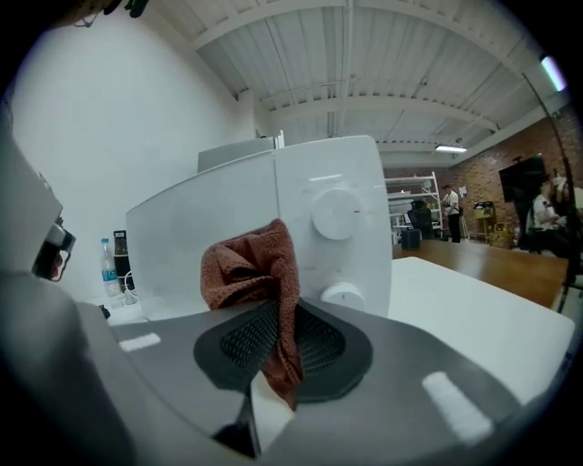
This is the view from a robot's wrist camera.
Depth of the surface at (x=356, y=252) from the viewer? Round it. 10 centimeters
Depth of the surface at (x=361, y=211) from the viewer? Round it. 10 centimeters
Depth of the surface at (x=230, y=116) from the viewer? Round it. 125 centimeters
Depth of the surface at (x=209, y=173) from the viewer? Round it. 13 centimeters
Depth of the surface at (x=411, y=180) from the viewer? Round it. 263 centimeters
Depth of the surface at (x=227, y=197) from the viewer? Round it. 13 centimeters
